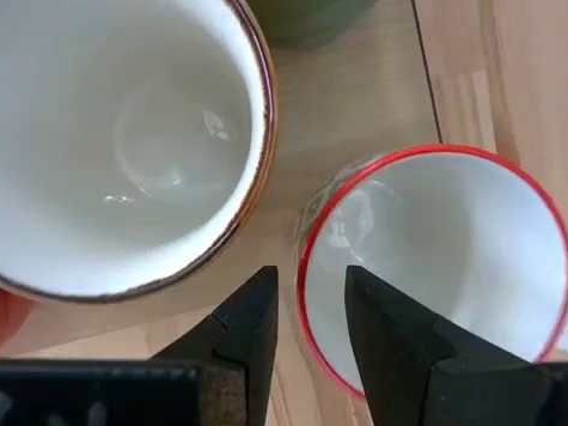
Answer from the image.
point <379, 20> depth estimate ... 25.1cm
nearest to cam (point <404, 103>|point <346, 360>) ... point <346, 360>
closer to camera (point <330, 47> vs point <538, 348>) ... point <538, 348>
nearest pick (point <42, 308>, point <484, 128>) ... point <42, 308>
dist point <346, 360> to point <330, 47> ... 20.3cm
